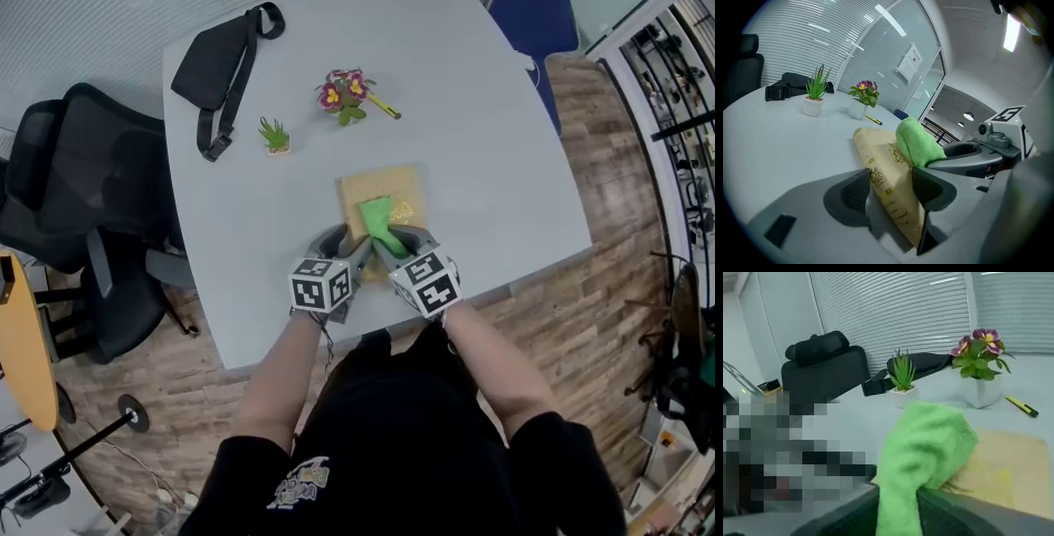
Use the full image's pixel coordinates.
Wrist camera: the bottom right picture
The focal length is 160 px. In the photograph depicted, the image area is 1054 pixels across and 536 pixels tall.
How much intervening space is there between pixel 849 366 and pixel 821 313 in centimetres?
54.9

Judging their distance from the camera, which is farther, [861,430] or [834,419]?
[834,419]

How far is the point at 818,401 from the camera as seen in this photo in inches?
39.34

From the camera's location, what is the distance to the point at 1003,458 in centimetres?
12.8

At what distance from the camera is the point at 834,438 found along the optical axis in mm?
328

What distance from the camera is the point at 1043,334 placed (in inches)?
20.16

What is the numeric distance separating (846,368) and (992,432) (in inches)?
39.44

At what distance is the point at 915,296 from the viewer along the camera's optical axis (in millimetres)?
755

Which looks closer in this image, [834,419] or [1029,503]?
[1029,503]

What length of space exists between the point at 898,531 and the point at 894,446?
0.05 metres

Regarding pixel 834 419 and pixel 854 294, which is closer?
pixel 834 419

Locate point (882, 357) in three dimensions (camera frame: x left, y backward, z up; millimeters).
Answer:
(44, -1047, 303)

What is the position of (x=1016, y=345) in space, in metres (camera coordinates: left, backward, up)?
(-0.591, -0.608, 0.284)

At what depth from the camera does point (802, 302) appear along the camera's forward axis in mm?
1205

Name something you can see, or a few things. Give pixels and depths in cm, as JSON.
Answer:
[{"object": "green cloth", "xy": [918, 444], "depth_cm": 10.5}]

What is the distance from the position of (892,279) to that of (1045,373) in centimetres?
84.6

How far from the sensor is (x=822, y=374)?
1.02 meters

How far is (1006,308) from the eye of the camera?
22.26 inches
